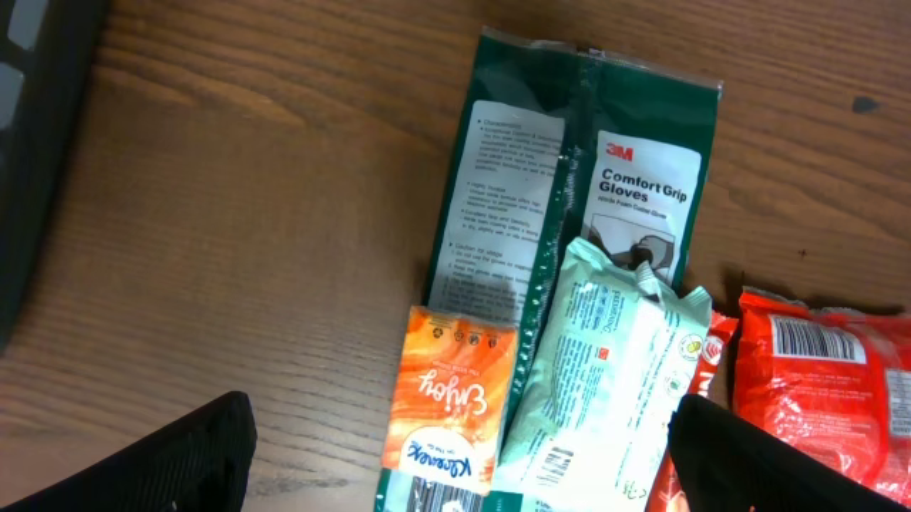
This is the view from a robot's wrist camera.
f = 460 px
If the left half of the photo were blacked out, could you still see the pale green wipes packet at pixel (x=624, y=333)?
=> yes
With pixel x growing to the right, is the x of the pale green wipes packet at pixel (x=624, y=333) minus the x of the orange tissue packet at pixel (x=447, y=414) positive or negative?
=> positive
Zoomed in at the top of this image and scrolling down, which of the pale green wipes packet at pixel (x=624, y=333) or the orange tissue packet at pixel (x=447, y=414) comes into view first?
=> the pale green wipes packet
